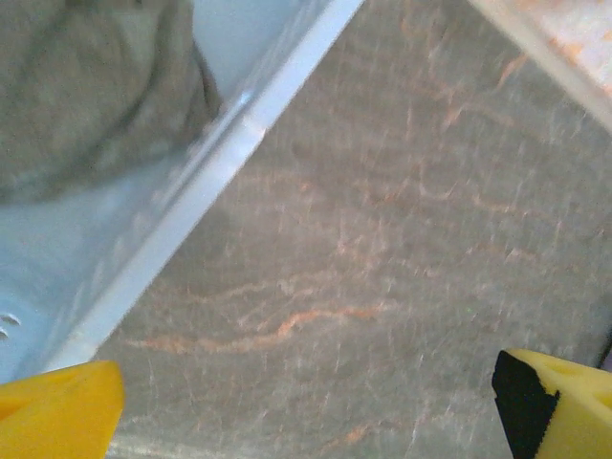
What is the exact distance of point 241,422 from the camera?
256 mm

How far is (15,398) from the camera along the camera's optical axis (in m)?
0.07

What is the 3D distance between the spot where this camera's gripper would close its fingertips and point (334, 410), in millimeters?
217

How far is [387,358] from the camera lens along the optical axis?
0.973 ft

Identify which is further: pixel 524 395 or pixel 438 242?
pixel 438 242

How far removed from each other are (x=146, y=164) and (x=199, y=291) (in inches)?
3.20

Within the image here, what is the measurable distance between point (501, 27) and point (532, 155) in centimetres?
11.0

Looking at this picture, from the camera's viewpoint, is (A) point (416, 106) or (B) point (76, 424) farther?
(A) point (416, 106)

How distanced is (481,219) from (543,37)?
0.550 feet

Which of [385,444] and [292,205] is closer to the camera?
[292,205]

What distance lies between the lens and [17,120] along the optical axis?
0.525ft

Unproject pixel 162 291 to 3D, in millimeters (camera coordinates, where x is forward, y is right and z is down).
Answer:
(225, -83, 36)

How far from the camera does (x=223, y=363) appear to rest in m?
0.24

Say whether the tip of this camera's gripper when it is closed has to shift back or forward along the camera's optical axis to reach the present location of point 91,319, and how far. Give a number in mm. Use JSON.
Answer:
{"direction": "forward", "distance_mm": 42}

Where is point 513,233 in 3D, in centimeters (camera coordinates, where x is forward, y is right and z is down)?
(33.3, 19.0, 0.3)

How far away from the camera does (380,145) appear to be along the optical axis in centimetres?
26.9

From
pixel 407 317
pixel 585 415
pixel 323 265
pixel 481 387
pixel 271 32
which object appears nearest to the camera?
pixel 585 415

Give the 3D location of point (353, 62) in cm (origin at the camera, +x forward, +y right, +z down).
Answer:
(25.3, 3.5, -11.3)

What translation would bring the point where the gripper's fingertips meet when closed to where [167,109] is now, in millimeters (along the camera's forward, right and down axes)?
(94, -68, -95)

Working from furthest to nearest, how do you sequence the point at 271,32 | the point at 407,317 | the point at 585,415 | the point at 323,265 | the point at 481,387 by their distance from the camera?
1. the point at 481,387
2. the point at 407,317
3. the point at 323,265
4. the point at 271,32
5. the point at 585,415

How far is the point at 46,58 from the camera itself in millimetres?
162

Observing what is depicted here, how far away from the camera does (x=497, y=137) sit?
1.021ft

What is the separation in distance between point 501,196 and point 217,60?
254mm

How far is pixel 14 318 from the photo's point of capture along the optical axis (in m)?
0.20

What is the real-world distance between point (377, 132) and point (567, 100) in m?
0.21

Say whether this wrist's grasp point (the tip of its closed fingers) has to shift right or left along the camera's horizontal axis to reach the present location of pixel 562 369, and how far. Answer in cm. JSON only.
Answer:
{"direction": "right", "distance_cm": 5.4}

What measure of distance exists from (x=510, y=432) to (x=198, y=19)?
23.4 cm
